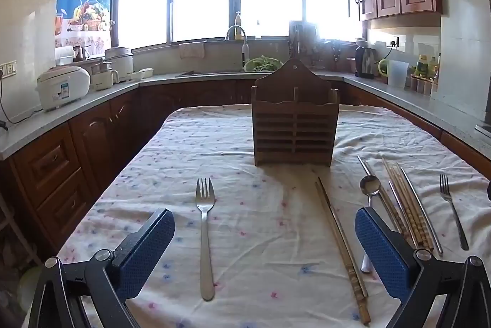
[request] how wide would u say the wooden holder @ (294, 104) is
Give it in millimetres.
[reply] 146 millimetres
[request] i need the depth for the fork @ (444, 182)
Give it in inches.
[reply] 11.8 inches
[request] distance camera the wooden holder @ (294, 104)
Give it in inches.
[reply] 13.8 inches
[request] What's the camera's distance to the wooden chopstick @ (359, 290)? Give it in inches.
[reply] 6.4 inches
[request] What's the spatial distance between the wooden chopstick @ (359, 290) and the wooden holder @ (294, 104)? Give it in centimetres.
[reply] 28.2 centimetres
